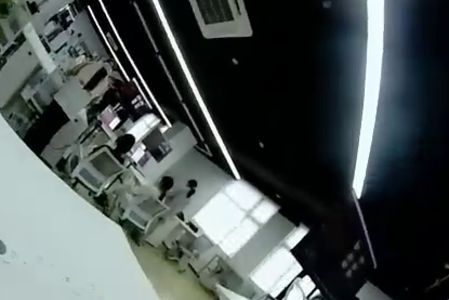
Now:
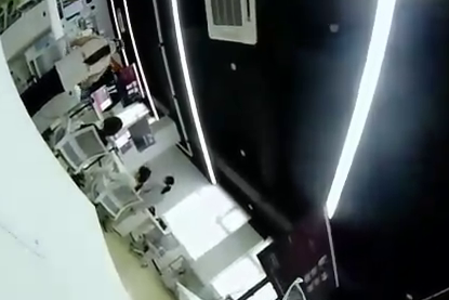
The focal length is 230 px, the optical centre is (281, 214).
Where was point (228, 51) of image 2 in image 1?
[226, 47]
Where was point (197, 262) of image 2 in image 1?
[233, 259]
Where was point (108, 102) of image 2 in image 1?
[117, 120]
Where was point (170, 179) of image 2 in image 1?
[193, 182]
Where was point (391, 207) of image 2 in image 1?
[418, 177]
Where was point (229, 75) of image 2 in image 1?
[233, 70]
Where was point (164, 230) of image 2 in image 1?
[196, 232]
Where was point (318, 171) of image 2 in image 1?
[340, 151]
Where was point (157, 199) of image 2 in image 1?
[184, 204]
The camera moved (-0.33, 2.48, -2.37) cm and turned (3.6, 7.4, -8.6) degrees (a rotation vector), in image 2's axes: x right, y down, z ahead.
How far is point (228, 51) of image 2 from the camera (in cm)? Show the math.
In image 1: (226, 47)
Lens distortion: too large to triangulate
Depth ~ 241.0 cm
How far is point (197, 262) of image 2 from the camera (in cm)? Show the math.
In image 1: (233, 259)
Lens distortion: too large to triangulate
Depth ~ 486.5 cm
